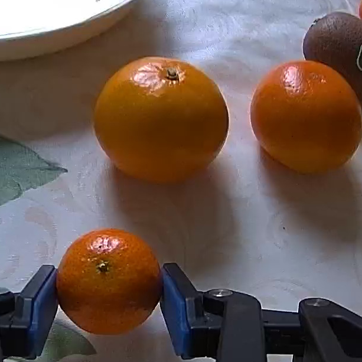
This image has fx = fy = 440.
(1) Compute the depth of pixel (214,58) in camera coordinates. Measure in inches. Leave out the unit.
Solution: 10.1
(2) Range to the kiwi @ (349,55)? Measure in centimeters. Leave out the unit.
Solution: 23.3
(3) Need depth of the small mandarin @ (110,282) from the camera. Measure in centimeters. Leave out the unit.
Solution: 13.0
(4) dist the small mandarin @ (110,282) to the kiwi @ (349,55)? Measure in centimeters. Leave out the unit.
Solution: 18.8
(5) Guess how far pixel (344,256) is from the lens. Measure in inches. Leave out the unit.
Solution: 7.8
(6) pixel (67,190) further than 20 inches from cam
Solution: No.
